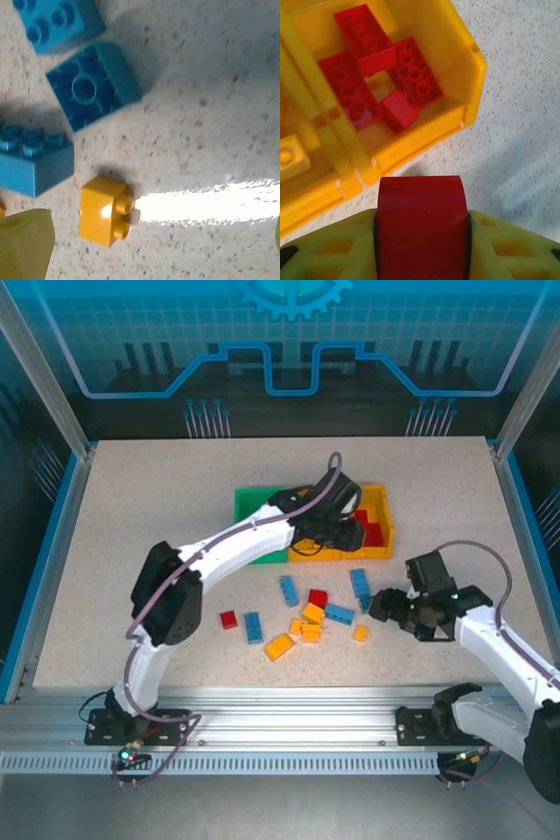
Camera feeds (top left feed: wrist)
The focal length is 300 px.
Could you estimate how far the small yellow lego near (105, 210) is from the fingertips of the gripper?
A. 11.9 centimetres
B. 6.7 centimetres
B.
